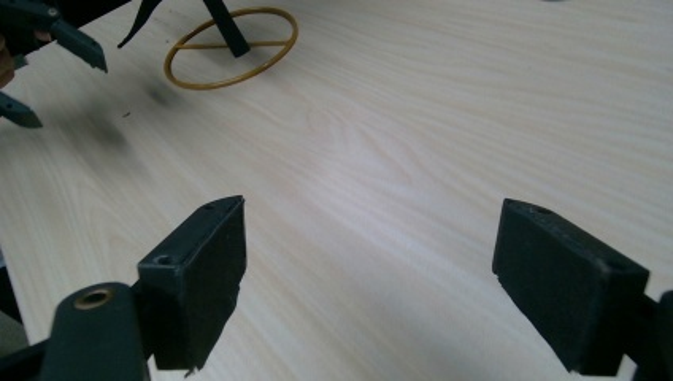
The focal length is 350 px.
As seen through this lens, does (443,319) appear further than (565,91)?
No

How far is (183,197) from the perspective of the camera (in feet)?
0.877

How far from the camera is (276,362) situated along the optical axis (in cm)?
18.1

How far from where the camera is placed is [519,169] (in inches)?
8.95

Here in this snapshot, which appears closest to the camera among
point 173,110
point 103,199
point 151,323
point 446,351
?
point 151,323

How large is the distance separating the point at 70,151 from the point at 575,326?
0.415 m

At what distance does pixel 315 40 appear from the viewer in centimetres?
36.8

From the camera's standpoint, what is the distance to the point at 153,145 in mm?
316

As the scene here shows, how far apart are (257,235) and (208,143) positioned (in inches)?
4.51

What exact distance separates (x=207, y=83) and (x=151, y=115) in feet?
0.210

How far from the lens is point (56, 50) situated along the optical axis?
0.508 m

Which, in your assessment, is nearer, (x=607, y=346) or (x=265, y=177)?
(x=607, y=346)

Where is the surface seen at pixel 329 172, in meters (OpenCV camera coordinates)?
(-0.005, -0.013, 0.253)

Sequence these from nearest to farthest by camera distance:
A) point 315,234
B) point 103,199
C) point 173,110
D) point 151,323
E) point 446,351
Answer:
point 151,323, point 446,351, point 315,234, point 103,199, point 173,110

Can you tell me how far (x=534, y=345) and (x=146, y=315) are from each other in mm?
174

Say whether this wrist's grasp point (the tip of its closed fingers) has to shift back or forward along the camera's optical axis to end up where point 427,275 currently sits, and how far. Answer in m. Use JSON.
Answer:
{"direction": "forward", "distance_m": 0.083}

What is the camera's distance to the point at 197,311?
0.069 m

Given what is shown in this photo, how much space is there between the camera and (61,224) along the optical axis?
0.278 metres

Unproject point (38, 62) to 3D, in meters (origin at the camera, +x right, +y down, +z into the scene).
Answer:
(-0.423, -0.182, 0.489)

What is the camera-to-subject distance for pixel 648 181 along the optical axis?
0.205 metres

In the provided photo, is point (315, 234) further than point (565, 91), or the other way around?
point (565, 91)

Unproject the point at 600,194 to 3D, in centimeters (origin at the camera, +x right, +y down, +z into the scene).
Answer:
(15.9, 0.3, 20.6)

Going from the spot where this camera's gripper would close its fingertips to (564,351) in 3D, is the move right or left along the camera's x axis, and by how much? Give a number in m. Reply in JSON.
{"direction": "right", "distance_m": 0.040}

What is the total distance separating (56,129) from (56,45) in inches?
9.65

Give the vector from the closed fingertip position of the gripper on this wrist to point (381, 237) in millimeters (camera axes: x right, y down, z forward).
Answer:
(20, 23, 103)

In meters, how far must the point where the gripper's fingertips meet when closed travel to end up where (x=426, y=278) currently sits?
0.102

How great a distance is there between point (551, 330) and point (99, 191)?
13.09 inches
